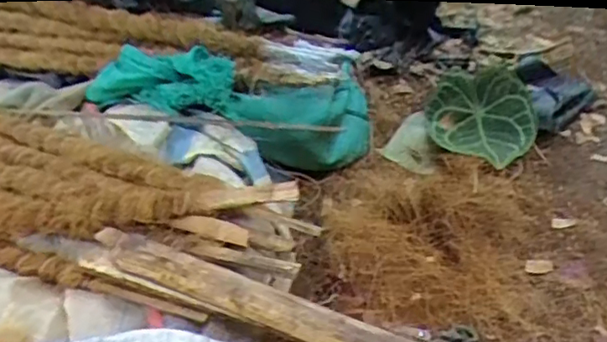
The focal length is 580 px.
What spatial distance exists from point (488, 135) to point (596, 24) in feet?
1.807

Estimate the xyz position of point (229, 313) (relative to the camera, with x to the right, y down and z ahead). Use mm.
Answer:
(-78, 150, 608)

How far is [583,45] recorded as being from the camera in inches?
47.75

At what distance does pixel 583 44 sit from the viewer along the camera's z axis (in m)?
1.216

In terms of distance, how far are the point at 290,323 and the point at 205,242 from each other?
137 millimetres

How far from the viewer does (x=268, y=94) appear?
79.9 cm

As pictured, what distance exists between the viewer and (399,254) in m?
0.716

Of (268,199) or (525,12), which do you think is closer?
(268,199)

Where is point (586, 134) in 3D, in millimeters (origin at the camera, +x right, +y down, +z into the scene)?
(479, -62, 984)

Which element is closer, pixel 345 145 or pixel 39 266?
pixel 39 266

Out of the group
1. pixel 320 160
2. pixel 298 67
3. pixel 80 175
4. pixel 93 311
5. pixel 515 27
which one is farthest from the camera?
pixel 515 27

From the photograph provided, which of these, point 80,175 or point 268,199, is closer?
point 268,199

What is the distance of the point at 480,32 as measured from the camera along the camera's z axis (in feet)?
4.136

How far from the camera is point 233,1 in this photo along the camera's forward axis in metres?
0.875

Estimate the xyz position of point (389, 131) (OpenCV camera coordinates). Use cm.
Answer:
(14.6, -6.7, 98.4)

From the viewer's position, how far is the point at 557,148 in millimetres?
947

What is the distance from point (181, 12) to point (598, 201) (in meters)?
0.697

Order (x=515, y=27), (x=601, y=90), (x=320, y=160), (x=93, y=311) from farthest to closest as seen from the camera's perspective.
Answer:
(x=515, y=27) > (x=601, y=90) > (x=320, y=160) > (x=93, y=311)

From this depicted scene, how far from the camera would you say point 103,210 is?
0.648 m

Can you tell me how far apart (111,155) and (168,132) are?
0.082m

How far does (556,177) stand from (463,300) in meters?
0.317

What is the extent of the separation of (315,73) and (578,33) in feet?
2.379

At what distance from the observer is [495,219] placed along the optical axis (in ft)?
2.686
